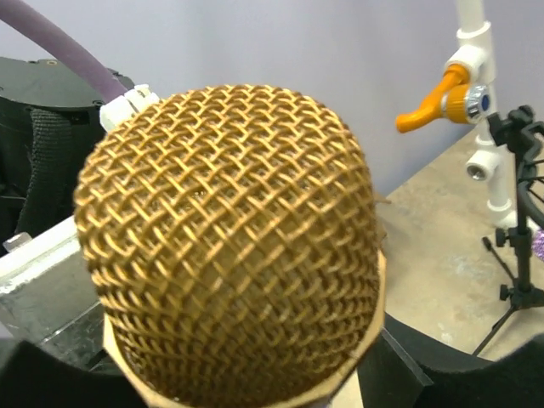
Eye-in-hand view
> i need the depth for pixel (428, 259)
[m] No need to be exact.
Estimated at 0.59 m.
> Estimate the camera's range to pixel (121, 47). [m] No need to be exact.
0.48 m.
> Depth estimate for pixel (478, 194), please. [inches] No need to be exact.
25 in or so.
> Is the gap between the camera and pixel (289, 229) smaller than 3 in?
yes
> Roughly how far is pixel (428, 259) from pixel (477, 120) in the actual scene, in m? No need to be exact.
It's about 0.31 m.
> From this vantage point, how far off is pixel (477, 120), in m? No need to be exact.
Around 0.34 m.
